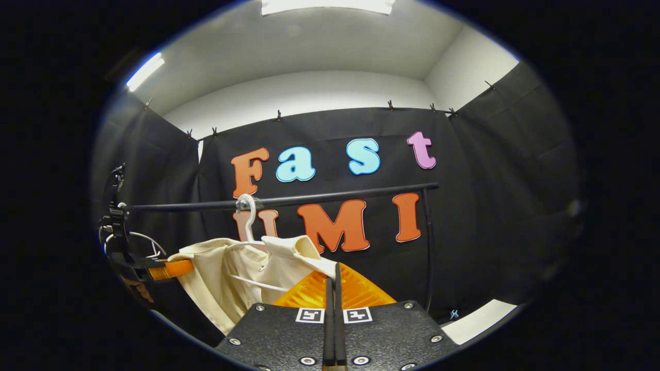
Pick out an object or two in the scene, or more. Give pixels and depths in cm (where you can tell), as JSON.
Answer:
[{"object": "upright post", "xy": [430, 242], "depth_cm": 35.3}, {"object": "rail", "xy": [309, 198], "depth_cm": 30.2}, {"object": "hanger", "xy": [252, 217]}]

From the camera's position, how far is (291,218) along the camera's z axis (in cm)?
89.8

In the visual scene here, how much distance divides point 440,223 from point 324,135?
3.216ft

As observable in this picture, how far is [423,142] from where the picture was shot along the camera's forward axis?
38.45 inches

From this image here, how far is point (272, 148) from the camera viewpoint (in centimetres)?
101.7

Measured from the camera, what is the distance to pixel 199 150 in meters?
0.978

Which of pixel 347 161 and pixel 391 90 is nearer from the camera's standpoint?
pixel 347 161

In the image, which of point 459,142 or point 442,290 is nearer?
point 442,290

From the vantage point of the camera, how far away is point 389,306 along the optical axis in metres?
0.063

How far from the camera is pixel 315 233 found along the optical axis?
2.837 feet

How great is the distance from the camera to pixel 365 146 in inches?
39.27

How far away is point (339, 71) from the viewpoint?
1315mm

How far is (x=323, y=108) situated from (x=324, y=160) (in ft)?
1.830

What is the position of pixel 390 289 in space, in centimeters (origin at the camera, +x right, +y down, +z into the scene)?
(34.1, 66.0, 74.3)

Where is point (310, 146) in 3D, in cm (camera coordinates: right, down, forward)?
(-13.8, -31.3, 100.9)

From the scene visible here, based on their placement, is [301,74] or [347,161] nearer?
[347,161]

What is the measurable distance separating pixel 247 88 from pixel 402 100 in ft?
5.067

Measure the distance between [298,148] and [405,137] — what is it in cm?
71.9
